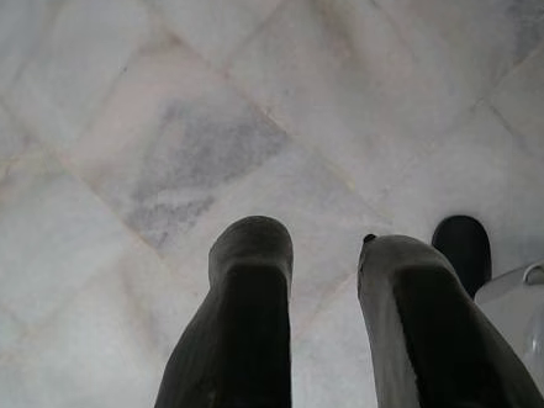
pixel <20, 257> z-depth (cm): 74.2
pixel <464, 174> camera depth (cm): 60.8
pixel <323, 84> observed depth (cm): 64.3
Euclidean distance pixel <464, 174> to pixel <323, 84> (cm): 20.8
depth of pixel <312, 402> (cm): 64.7
pixel <21, 110> distance to camera (cm): 74.3
